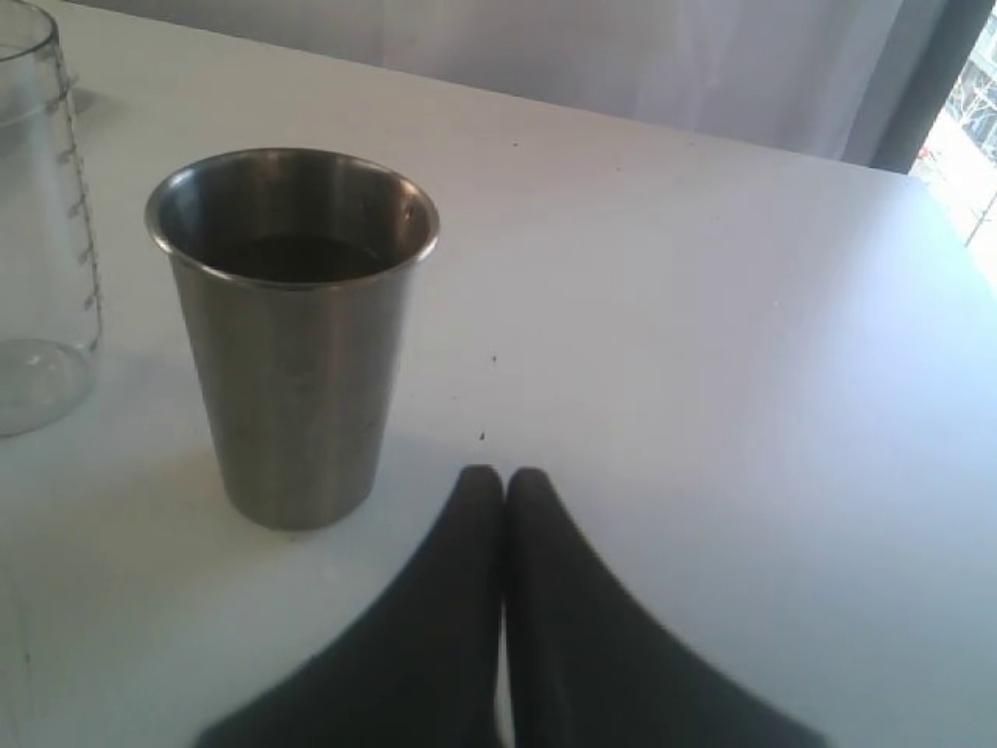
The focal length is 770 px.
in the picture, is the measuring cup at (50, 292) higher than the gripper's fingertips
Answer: yes
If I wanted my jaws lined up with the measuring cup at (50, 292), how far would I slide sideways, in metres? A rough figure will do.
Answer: left 0.17
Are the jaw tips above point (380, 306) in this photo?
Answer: no
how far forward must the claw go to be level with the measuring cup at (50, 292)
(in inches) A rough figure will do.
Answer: 7
